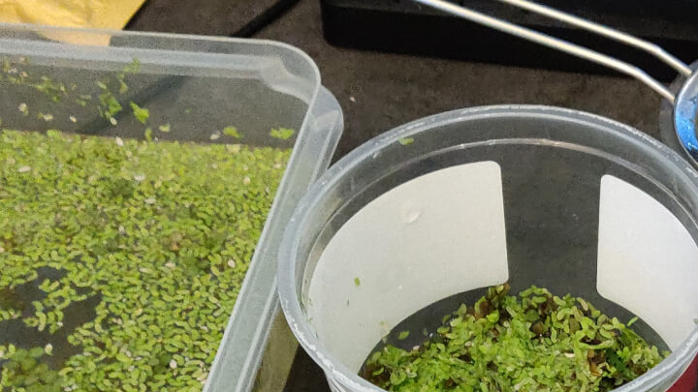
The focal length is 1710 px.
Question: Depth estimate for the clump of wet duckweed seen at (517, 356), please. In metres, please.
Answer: 0.468 m

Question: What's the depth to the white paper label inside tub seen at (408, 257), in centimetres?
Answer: 48.3 cm

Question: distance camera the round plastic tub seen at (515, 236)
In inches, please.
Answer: 19.3 in

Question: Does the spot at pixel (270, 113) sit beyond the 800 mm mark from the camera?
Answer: No

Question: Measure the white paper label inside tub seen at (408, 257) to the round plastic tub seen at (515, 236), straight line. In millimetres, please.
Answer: 32 mm

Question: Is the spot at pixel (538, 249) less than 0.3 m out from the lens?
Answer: No

